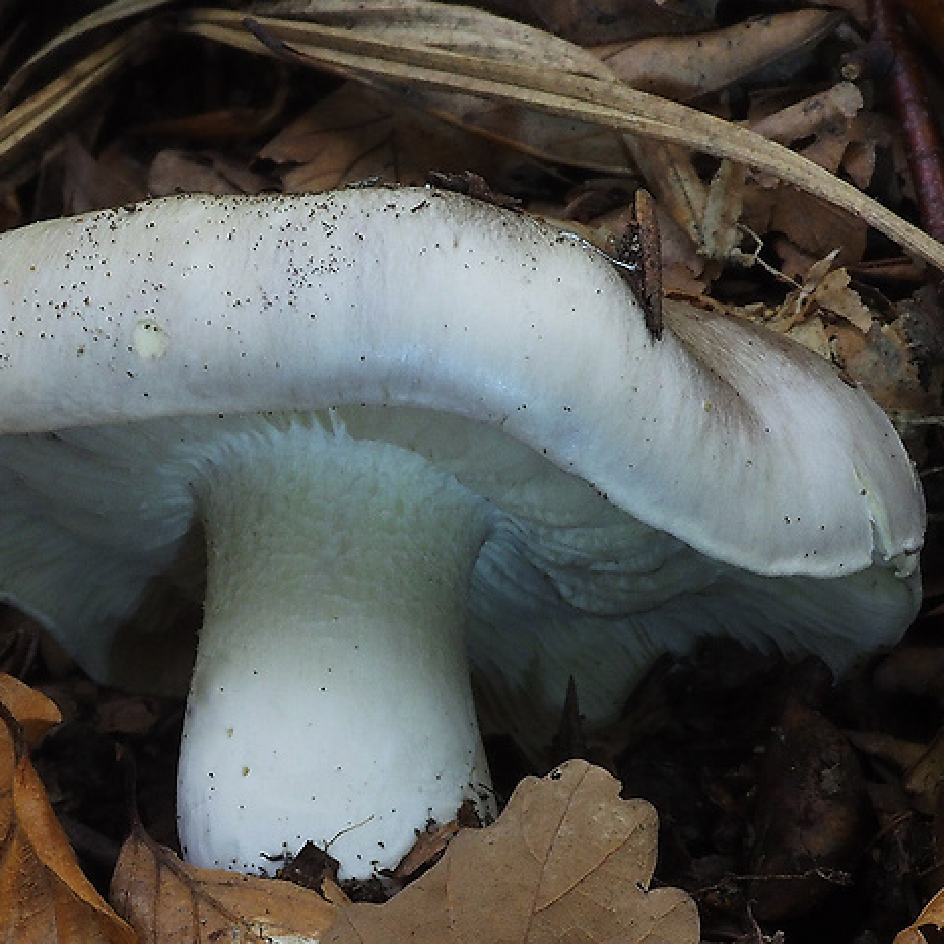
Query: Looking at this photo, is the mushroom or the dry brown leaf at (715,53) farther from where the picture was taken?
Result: dry brown leaf
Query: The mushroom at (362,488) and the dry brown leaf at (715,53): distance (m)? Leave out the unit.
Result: 0.077
